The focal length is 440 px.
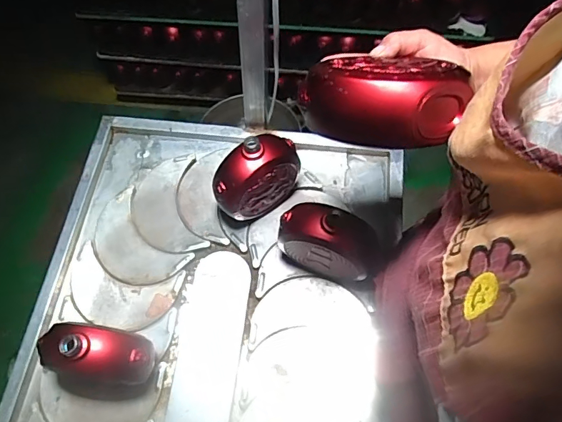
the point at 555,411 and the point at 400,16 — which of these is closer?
the point at 555,411

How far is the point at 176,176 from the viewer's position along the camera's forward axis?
0.75 m

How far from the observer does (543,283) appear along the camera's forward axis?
0.20 meters

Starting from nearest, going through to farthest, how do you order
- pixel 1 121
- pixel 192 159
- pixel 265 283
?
1. pixel 265 283
2. pixel 192 159
3. pixel 1 121

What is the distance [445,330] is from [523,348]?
9.0 cm

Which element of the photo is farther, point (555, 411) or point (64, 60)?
point (64, 60)

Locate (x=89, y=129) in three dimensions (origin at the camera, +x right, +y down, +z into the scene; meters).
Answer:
(-0.710, -0.300, 1.567)

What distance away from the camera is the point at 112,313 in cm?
64.7

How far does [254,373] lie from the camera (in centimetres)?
61.7

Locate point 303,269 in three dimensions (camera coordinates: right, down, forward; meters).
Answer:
(0.034, 0.090, 0.680)

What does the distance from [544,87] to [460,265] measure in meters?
0.11

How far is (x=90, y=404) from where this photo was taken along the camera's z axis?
0.60 meters

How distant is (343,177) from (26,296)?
1.25m

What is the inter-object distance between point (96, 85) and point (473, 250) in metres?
1.85

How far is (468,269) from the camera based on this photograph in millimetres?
272

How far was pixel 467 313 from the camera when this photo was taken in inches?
9.98

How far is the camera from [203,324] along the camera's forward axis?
2.168 ft

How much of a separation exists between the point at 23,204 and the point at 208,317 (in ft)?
3.59

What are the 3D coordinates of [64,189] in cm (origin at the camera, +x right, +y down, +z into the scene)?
(-76.1, -7.6, 148.1)

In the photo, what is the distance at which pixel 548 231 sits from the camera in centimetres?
21.3

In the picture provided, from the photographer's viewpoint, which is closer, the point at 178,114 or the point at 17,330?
the point at 17,330

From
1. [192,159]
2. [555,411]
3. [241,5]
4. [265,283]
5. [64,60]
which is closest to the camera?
[555,411]

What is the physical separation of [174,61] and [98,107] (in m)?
0.39
